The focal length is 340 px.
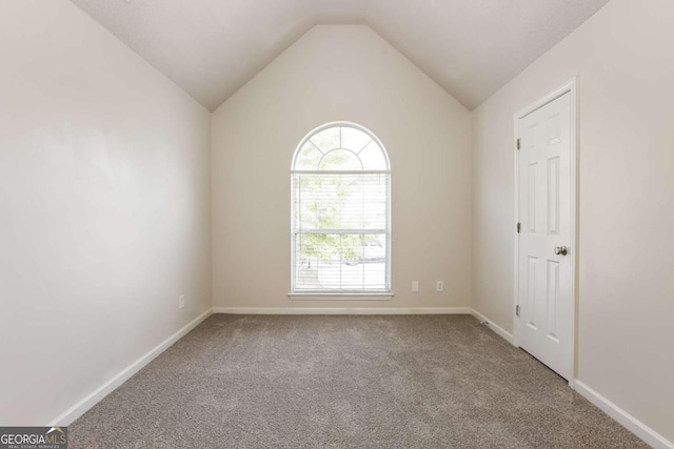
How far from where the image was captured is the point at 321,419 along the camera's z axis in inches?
76.0

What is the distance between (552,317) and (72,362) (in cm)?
319

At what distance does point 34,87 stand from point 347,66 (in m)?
3.12

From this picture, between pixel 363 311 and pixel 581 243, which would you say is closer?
pixel 581 243

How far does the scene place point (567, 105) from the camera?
2.38m

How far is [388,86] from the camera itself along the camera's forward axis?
407 cm

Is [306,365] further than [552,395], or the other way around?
[306,365]

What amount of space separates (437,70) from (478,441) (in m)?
3.56

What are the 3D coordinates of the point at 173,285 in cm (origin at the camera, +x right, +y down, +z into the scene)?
(-153, 57, 316)

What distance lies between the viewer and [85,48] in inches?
80.5

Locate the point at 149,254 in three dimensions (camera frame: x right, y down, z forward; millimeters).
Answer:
(-1527, 248, 2752)

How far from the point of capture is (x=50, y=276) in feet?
5.88

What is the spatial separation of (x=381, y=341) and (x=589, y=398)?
1582mm

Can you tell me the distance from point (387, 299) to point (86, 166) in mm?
3212

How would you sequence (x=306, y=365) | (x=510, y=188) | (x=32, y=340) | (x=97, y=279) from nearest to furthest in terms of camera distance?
(x=32, y=340)
(x=97, y=279)
(x=306, y=365)
(x=510, y=188)

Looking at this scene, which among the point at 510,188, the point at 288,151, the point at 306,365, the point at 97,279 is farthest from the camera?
the point at 288,151

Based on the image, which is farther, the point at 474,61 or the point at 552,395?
the point at 474,61

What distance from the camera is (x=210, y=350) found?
2.95 metres

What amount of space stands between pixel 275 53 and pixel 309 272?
263cm

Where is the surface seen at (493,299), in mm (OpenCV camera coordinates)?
(1638, 783, 3547)

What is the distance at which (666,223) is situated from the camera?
166cm

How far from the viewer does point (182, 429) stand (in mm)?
1825

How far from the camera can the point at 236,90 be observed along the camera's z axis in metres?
4.05
